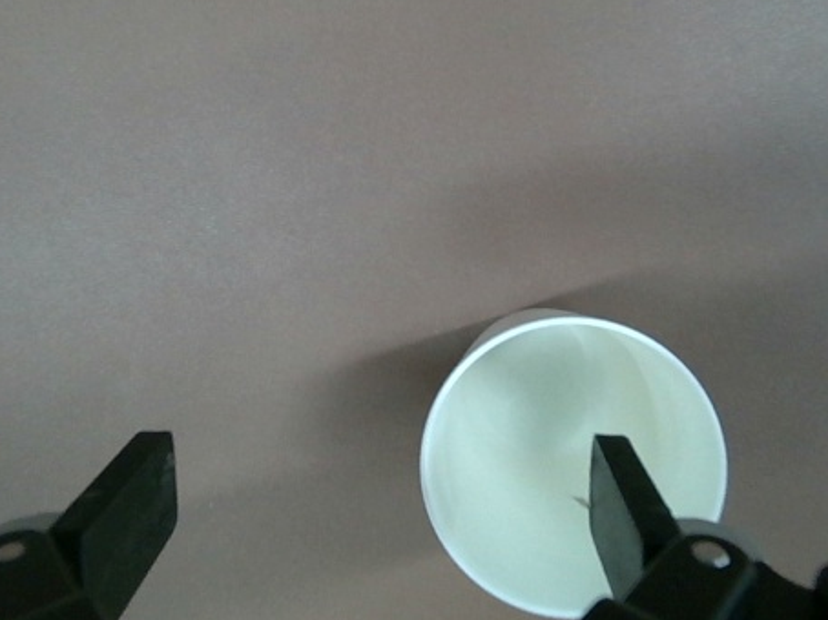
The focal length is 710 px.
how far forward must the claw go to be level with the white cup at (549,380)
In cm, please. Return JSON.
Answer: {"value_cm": 9.1}
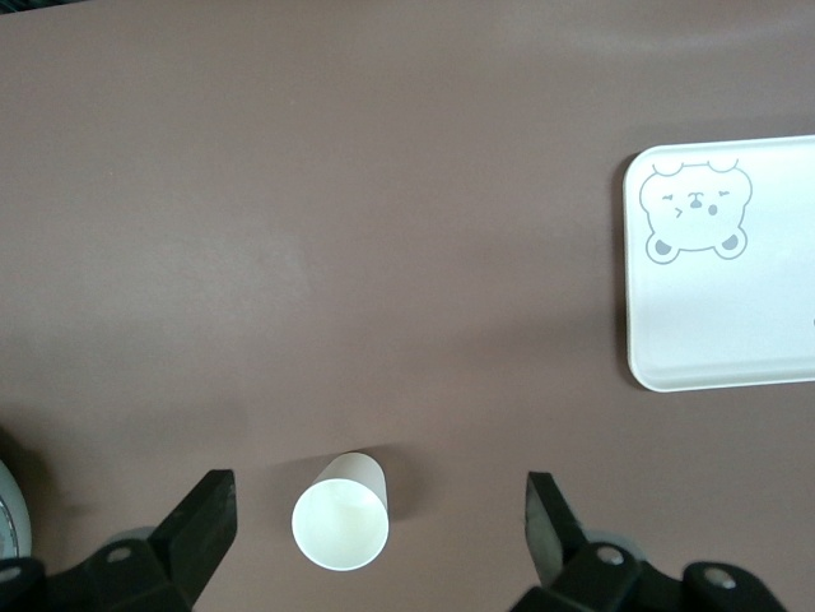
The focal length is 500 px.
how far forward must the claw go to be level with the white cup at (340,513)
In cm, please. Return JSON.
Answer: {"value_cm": 28.5}
